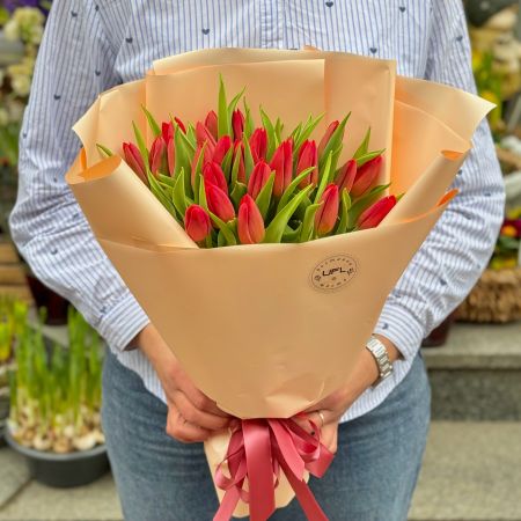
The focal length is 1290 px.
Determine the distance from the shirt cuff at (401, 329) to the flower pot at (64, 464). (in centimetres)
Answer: ~139.7 centimetres
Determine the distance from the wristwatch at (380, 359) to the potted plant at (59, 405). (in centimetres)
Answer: ~131.7 centimetres
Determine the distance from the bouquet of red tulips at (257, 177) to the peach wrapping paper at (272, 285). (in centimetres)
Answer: ~10.1 centimetres
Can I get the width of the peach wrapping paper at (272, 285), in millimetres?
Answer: ~351 millimetres
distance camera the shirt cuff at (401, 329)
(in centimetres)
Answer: ~148.0 centimetres
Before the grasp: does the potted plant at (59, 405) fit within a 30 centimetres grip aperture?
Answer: yes
